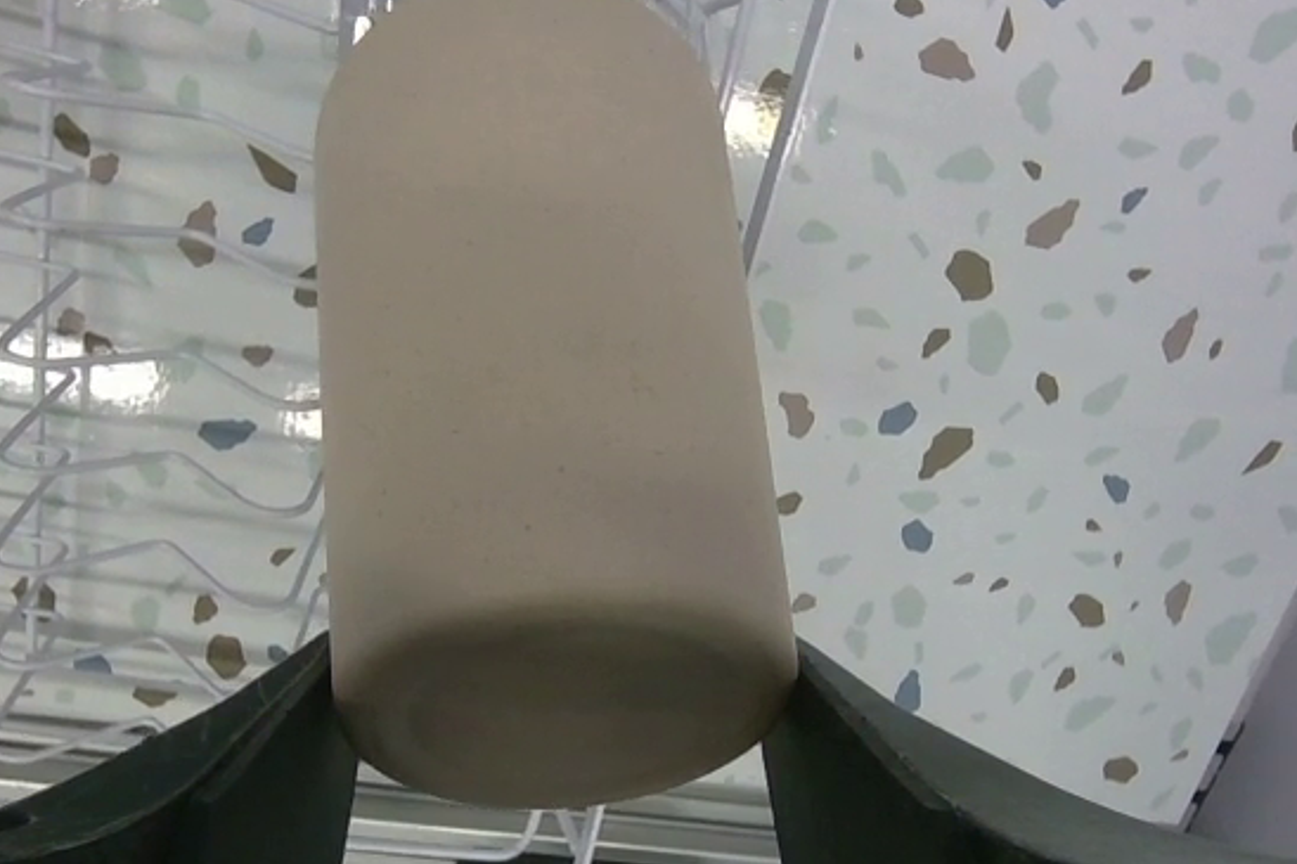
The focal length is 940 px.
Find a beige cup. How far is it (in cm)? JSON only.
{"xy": [557, 569], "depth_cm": 11.0}
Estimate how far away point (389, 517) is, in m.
0.118
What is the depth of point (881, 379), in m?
0.352
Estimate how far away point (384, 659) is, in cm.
11.5
